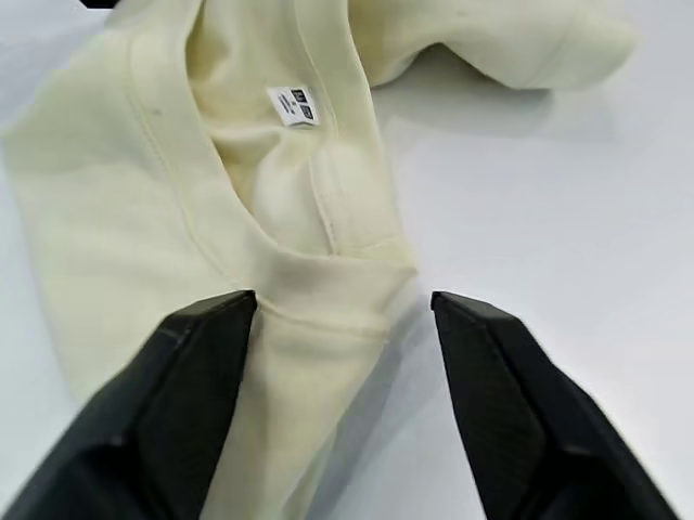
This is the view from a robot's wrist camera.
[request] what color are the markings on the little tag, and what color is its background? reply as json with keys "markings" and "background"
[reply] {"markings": "black", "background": "white"}
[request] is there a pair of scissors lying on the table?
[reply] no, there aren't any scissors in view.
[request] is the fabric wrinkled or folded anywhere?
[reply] yes, the fabric has folds and creases in it.
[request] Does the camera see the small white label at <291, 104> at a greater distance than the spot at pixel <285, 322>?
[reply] Yes.
